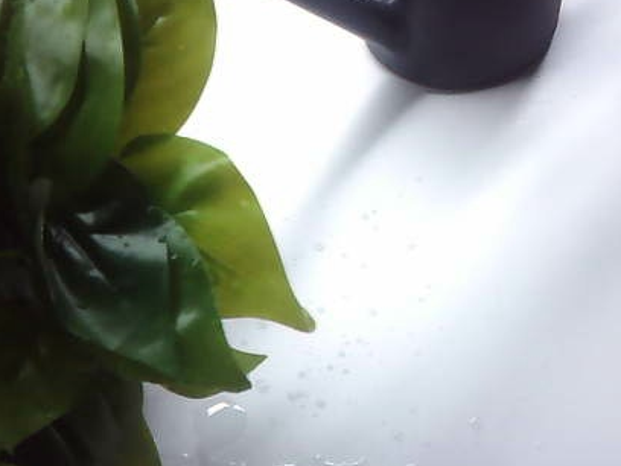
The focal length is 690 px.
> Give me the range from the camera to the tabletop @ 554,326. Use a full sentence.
The z-distance from the camera to the tabletop @ 554,326 is 38.8 centimetres.
